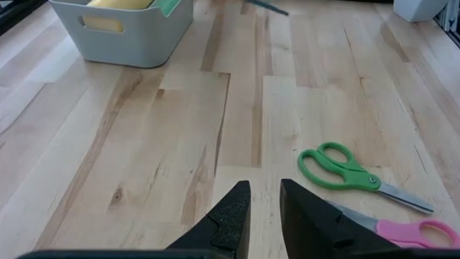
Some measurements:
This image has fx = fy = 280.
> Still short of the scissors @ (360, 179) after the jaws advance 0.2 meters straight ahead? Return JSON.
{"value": false}
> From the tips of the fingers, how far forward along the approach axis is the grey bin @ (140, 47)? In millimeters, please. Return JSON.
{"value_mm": 267}
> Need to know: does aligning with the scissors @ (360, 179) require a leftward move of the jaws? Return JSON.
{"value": false}
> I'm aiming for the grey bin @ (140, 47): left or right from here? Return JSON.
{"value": "left"}
